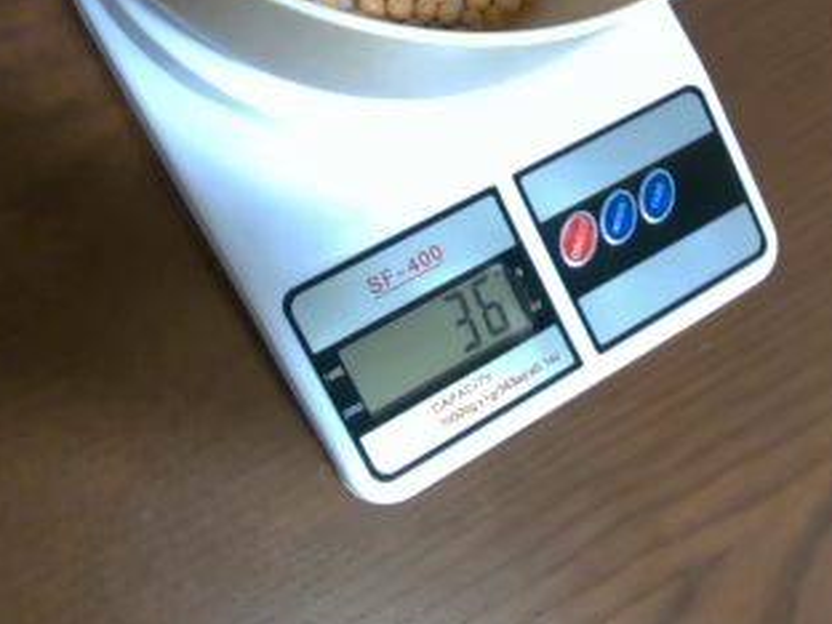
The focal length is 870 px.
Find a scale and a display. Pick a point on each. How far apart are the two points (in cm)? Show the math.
Scale: at (476, 241), depth ≈ 23.2 cm
Display: at (470, 321), depth ≈ 23.1 cm
Offset in the image plane ≈ 2.2 cm
Depth offset = 23.2 - 23.1 = 0.1 cm
Total distance = √(offset in the image plane² + depth offset²) = √(2.2² + 0.1²) = 2.2 cm
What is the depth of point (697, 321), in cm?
26.8
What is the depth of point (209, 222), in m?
0.215
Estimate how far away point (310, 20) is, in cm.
14.3
